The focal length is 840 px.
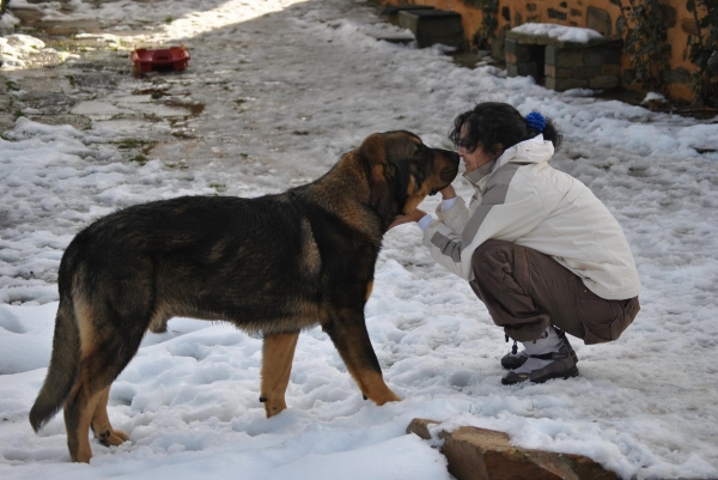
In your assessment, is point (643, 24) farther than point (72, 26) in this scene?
No

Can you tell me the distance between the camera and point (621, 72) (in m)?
10.3

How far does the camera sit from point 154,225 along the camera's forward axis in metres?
3.61

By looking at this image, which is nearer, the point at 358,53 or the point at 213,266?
the point at 213,266

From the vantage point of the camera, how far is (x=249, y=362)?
4773 mm

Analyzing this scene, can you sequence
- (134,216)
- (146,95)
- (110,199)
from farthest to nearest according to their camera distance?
1. (146,95)
2. (110,199)
3. (134,216)

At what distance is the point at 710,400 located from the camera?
373cm

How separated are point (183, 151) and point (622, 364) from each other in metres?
5.94

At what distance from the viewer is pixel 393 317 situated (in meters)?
5.34

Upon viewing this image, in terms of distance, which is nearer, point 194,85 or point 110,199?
point 110,199

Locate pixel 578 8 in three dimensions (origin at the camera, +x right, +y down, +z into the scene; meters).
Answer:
(2.87, -3.02, 11.02)

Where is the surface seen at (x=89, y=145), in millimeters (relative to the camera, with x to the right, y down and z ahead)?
(-2949, -1033, 9203)

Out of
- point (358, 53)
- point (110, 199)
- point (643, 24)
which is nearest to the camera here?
point (110, 199)

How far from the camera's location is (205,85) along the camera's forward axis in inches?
484

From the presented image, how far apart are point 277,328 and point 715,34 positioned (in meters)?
6.53

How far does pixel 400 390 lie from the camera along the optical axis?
14.0 feet

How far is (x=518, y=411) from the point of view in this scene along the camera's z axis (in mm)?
3586

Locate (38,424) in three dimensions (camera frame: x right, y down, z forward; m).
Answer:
(-1.36, 0.78, 3.57)

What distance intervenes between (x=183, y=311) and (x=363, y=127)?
640 centimetres

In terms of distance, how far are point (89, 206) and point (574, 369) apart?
477 cm

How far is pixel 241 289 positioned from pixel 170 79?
31.6ft

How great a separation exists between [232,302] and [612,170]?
509cm

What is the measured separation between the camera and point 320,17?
58.6ft
